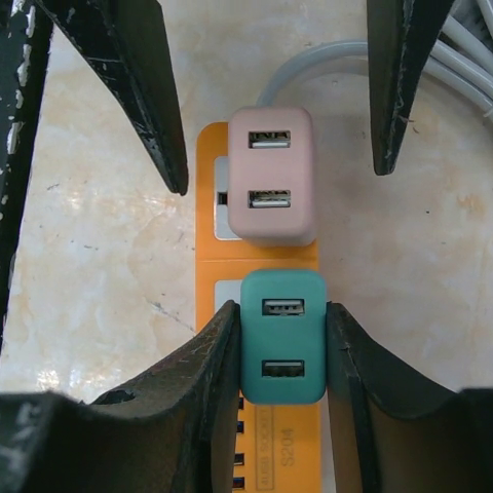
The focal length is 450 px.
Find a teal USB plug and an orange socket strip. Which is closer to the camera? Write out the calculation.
Teal USB plug: pixel (282, 295), depth ~ 13.0 cm
Orange socket strip: pixel (276, 464), depth ~ 17.1 cm
Depths: 13.0 < 17.1
Closer: teal USB plug
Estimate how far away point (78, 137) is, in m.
0.203
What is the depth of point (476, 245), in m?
0.215
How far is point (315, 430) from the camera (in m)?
0.173
